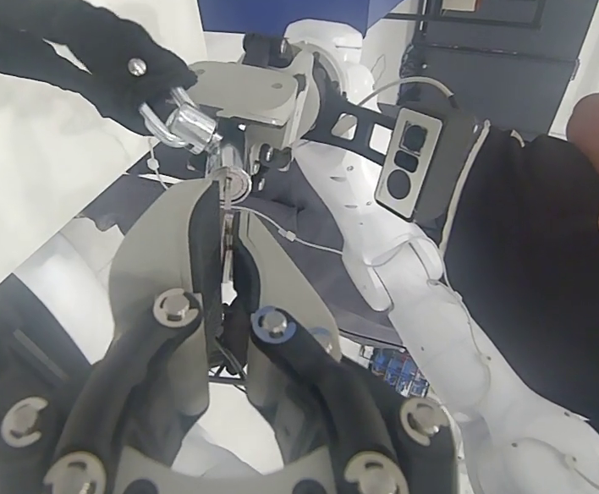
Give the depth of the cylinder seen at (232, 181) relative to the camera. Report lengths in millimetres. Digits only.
161

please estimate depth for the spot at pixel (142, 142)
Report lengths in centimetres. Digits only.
49.0

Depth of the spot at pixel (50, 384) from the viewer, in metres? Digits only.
0.854

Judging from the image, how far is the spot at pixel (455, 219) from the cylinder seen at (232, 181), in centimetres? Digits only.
57.6

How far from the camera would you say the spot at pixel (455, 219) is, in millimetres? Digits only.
671

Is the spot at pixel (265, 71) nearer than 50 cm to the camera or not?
Yes.

